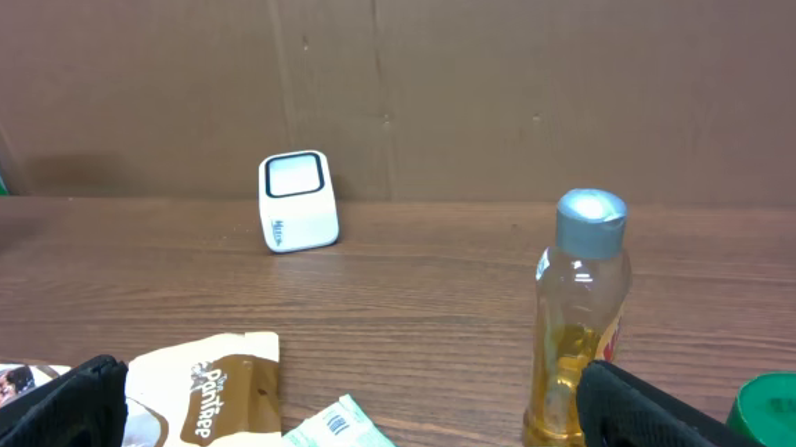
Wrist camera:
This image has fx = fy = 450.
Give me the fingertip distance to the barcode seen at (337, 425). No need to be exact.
22 cm
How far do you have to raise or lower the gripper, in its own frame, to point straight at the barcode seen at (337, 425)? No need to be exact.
down by 17 cm
